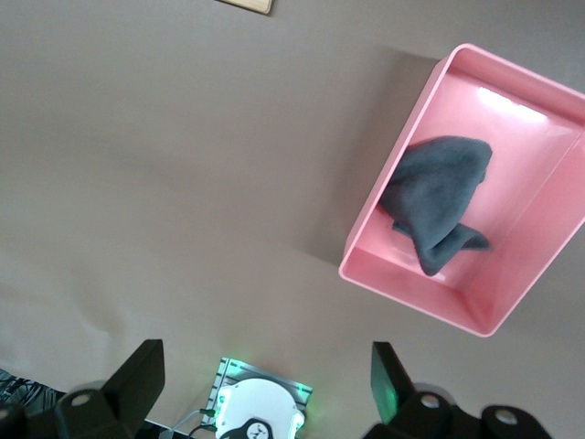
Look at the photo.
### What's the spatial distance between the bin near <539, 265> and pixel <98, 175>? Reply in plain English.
A straight line from the bin near <539, 265> to pixel <98, 175> would be 69cm long.

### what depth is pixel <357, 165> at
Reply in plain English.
From the viewpoint of this photo, pixel <357, 165> is 54cm away.

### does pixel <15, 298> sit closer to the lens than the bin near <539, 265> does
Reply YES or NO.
NO

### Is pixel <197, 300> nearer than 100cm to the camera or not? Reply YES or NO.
YES

